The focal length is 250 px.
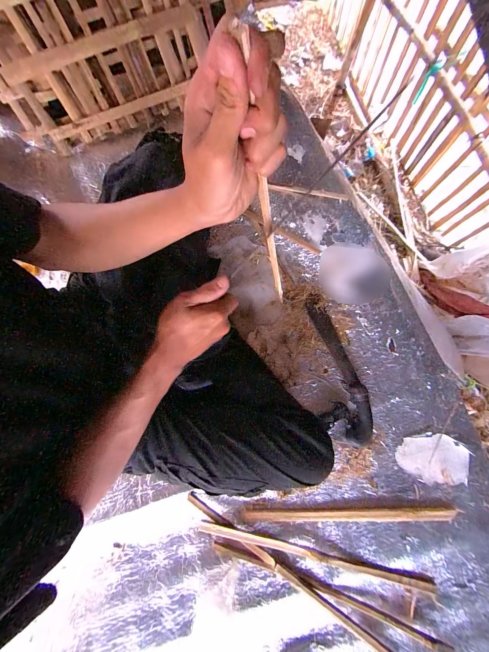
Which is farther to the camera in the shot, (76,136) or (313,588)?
(76,136)

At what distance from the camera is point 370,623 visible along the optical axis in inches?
19.81

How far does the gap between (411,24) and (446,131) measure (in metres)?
0.532

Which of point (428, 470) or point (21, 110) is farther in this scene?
point (21, 110)

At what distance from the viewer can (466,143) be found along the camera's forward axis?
3.389 feet

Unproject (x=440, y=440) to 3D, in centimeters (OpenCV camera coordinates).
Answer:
(46.0, 26.8, 58.0)

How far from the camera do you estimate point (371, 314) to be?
0.620 m

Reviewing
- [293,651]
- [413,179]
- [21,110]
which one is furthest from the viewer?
[413,179]

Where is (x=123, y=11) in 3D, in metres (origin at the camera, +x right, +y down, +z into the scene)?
(-0.291, -0.755, 0.594)

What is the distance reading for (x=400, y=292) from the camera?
25.09 inches

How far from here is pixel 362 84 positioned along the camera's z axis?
1525 mm

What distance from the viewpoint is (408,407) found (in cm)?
59.4

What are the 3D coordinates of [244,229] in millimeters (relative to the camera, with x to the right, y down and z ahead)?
(0, -259, 663)

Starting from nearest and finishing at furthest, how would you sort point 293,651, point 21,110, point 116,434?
point 116,434
point 293,651
point 21,110

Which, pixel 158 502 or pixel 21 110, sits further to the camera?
pixel 21 110

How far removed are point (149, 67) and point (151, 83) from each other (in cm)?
3.2

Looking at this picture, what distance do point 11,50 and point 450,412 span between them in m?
1.356

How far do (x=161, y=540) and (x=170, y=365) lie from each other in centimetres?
47.7

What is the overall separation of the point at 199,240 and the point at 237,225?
4.30 inches

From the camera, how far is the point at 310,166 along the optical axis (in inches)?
27.23

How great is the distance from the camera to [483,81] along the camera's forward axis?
920 millimetres

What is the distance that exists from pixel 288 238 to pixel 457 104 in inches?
44.13

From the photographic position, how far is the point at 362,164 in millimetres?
1421
